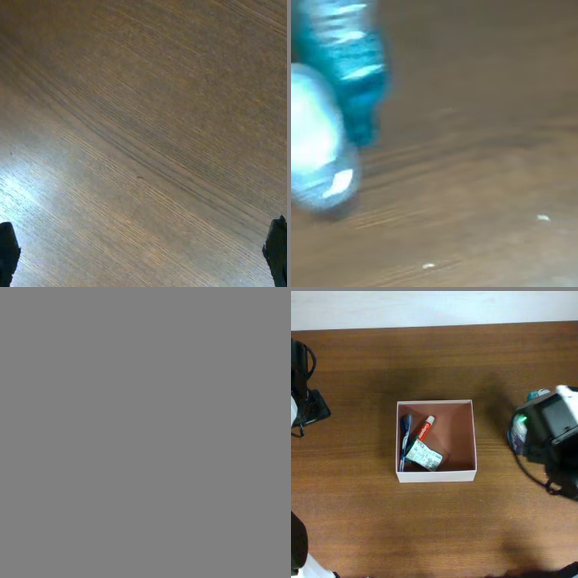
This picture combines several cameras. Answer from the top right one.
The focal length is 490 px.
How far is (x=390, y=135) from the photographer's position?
388 millimetres

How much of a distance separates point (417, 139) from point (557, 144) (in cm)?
11.9

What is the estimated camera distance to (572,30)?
44.0 cm

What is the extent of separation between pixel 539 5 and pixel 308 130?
293 millimetres

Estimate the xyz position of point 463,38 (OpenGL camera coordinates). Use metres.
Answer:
(0.025, 0.090, -0.421)

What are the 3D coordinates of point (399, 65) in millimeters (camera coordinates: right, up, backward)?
(-29, 65, -404)

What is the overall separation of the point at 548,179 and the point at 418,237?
11.8 cm

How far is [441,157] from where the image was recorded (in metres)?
0.390

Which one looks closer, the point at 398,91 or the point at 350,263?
the point at 350,263

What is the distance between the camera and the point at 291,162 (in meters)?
0.232

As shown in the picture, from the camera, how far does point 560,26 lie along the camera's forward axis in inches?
17.31

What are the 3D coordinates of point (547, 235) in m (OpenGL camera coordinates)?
(0.091, -0.074, -0.389)

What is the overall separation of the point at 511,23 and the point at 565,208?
167 millimetres

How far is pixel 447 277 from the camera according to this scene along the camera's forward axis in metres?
0.368

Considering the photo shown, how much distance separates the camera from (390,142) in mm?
387

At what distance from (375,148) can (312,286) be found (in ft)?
0.374

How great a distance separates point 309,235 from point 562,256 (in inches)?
7.83

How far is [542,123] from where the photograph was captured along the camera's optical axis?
16.26 inches

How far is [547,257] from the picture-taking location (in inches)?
15.14

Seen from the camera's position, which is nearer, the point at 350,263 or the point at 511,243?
the point at 350,263
